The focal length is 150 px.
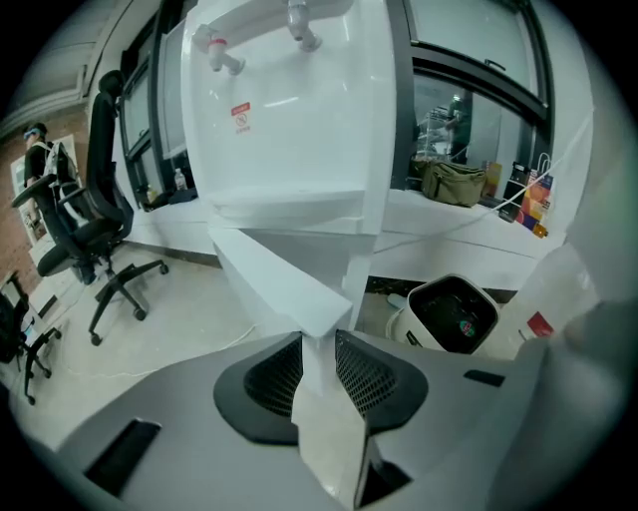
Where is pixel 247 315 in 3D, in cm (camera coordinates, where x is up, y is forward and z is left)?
(-23.0, 52.3, 26.8)

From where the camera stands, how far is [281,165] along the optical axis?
18.3cm

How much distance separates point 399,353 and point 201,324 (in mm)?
690

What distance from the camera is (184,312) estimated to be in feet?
1.697

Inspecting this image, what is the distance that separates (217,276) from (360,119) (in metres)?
0.862

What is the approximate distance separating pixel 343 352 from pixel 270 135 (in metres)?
0.253

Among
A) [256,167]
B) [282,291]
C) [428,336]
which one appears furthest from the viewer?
[428,336]

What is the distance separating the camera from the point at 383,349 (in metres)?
0.070

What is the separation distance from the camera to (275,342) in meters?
0.087

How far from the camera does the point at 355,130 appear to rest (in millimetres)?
137

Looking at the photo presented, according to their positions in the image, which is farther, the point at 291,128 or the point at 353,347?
the point at 291,128

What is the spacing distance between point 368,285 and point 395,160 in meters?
0.538

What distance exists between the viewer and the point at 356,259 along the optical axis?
264 millimetres

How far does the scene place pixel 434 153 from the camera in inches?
22.93

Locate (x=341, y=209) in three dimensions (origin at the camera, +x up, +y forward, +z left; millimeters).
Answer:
(55, 171, -28)

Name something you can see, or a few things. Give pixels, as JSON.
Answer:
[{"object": "office chair", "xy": [100, 229]}]

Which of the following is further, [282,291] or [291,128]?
[291,128]

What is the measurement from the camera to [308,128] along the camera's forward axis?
0.150 m
